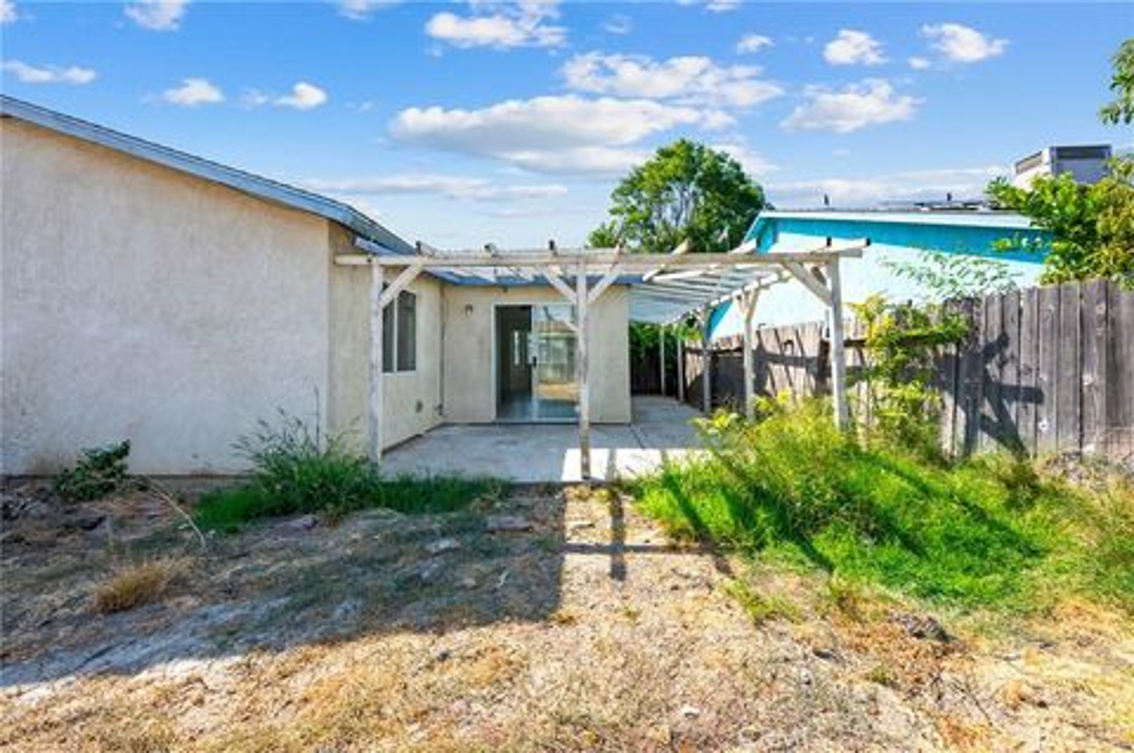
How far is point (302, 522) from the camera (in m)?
6.28
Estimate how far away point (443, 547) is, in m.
5.48
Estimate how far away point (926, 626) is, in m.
3.82
